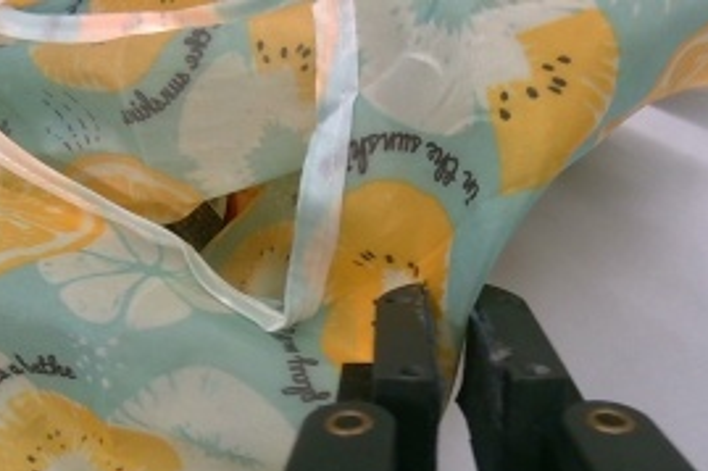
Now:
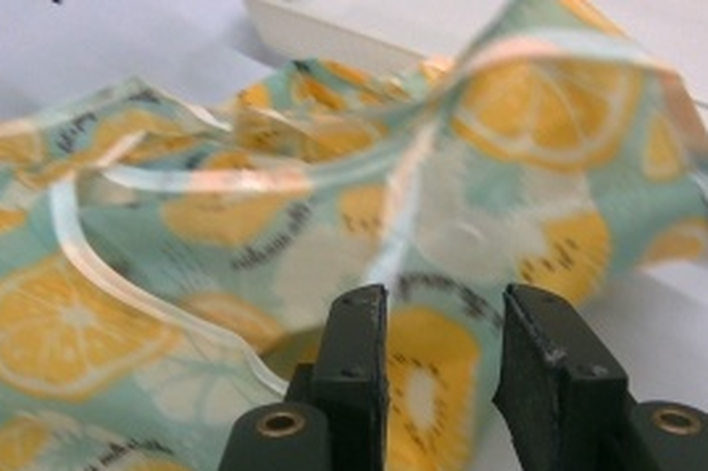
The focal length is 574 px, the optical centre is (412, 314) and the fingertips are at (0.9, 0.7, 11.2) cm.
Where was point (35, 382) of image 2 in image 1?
out of view
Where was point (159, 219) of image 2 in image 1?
[30, 60]
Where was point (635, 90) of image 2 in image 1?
out of view
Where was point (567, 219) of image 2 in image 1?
[553, 19]
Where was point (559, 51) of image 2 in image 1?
out of view
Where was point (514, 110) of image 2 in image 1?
out of view
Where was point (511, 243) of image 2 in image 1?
[480, 66]
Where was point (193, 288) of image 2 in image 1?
[82, 148]
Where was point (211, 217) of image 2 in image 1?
[88, 52]
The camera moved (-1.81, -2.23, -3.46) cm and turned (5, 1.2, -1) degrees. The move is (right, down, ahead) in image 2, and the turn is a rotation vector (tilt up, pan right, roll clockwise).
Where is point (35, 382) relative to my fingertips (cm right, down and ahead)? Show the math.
Match in image 1: out of view, so can't triangulate
Depth ≈ 17.0 cm
Right of the camera = (x - centre x) · depth / focal length = (35 - 412) · 17.0 / 574 = -11.2 cm
Down from the camera = (y - centre y) · depth / focal length = (382 - 314) · 17.0 / 574 = 2.0 cm
From the fingertips = (right, down, depth) - fingertips = (-11.2, 2.0, 17.0) - (0.9, 0.7, 11.2) = (-12.1, 1.3, 5.8) cm
Is that point where the fingertips would close? no
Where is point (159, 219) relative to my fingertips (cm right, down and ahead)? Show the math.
Match in image 1: (30, 60)
Lens distortion: small
With the camera's turn undone = (30, 60) rotated by (-5, -1.2, 1) degrees = (30, 108)
Disparity in x = 30 - 159 = -129 px
Pixels from centre = 30 - 412 = -382 px
Depth = (focal length · move right - pixels from centre · move ahead) / disparity = (574 · (-1.81) - (-382) · (-3.46)) / (-129) = (-1038.94 - 1321.72) / (-129) = -2360.66 / (-129) = 18.3 cm
Right of the camera = (x - centre x) · depth / focal length = (159 - 412) · 18.3 / 574 = -8.1 cm
Down from the camera = (y - centre y) · depth / focal length = (219 - 314) · 18.3 / 574 = -3.0 cm
From the fingertips = (right, down, depth) - fingertips = (-8.1, -3.0, 18.3) - (0.9, 0.7, 11.2) = (-9.0, -3.7, 7.1) cm
Is that point where the fingertips would close? no
